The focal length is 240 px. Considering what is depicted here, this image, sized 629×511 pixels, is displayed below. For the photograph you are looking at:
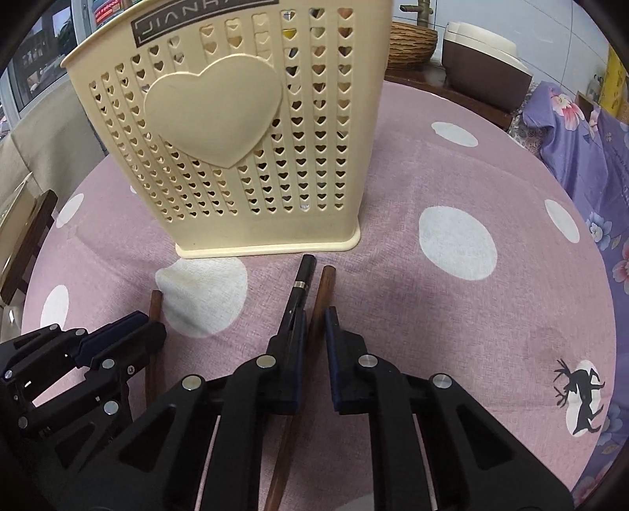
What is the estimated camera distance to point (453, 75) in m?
0.368

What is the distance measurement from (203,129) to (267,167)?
3.4 centimetres

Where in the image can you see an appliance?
(482,67)

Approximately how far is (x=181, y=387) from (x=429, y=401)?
8.1 centimetres

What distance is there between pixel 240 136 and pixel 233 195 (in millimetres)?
35

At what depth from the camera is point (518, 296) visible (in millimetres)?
126

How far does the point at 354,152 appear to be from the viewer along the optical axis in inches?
3.82

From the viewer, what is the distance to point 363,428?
93 mm

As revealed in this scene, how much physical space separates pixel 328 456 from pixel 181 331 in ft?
0.355

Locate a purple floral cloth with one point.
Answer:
(581, 165)

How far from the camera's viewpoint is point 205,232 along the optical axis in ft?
0.454

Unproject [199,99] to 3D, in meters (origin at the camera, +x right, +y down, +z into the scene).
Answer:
(-0.043, -0.057, 0.068)

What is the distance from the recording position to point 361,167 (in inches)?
4.20

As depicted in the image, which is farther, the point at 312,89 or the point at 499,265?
the point at 499,265

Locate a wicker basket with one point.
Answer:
(412, 40)

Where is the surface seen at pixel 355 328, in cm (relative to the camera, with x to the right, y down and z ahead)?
(2.2, 4.0, 12.5)

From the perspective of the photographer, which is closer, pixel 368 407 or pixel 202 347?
pixel 368 407

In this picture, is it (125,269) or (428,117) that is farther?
(428,117)

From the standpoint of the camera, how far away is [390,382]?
0.066m

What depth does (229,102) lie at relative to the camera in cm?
7.2

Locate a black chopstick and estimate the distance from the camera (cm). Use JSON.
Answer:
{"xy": [300, 282], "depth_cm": 13.5}
